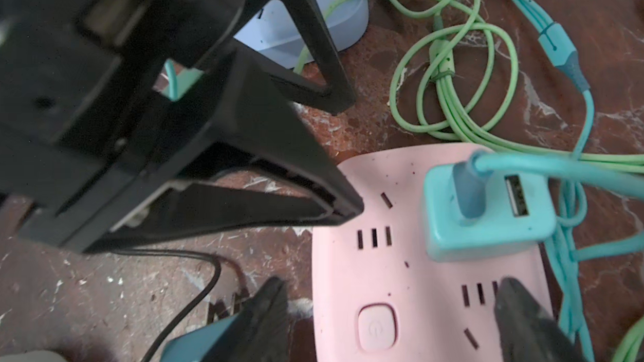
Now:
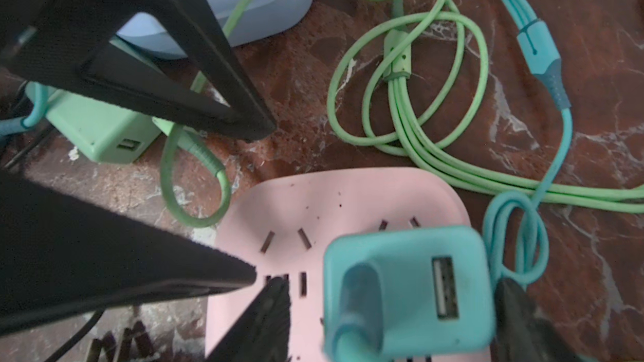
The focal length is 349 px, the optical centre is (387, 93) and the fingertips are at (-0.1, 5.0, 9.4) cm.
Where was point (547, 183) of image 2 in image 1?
[578, 152]
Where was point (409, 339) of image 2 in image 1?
[492, 230]
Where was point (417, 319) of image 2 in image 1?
[498, 217]
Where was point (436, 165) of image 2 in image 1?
[483, 143]
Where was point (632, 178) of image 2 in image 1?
out of view
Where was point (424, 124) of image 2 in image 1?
[469, 112]
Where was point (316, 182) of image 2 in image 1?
[392, 154]
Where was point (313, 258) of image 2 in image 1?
[395, 213]
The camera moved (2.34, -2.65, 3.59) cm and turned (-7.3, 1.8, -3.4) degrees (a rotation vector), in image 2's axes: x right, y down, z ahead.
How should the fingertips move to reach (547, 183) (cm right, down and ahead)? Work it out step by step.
Match in image 1: (578, 152)
Lens distortion: small
With the camera's turn undone = (578, 152) rotated by (7.3, -1.8, 3.4) degrees = (559, 117)
Disparity in y = 117 - 183 = -66 px
Pixels from centre = 117 - 93 = 24 px
Depth = (focal length · move down - pixels from centre · move ahead) / disparity = (349 · (-2.65) - 24 · 3.59) / (-66) = (-924.85 - 86.16) / (-66) = -1011.01 / (-66) = 15.3 cm
Right of the camera ≈ 7.1 cm
Down from the camera ≈ 3.7 cm
Offset = (right, down, depth) - fingertips = (7.1, 3.7, 15.3) - (-0.1, 5.0, 9.4) = (7.2, -1.3, 5.9) cm
Would the fingertips close on that exact spot? no
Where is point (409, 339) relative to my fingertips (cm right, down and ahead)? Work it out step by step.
Match in image 1: (492, 230)
Lens distortion: small
With the camera's turn undone = (492, 230) rotated by (7.3, -1.8, 3.4) degrees = (470, 185)
Disparity in y = 185 - 339 = -154 px
Pixels from centre = 185 - 93 = 92 px
Depth = (focal length · move down - pixels from centre · move ahead) / disparity = (349 · (-2.65) - 92 · 3.59) / (-154) = (-924.85 - 330.28) / (-154) = -1255.13 / (-154) = 8.2 cm
Right of the camera ≈ 0.5 cm
Down from the camera ≈ 5.4 cm
Offset = (right, down, depth) - fingertips = (0.5, 5.4, 8.2) - (-0.1, 5.0, 9.4) = (0.6, 0.4, -1.2) cm
Would the fingertips close on that exact spot? yes
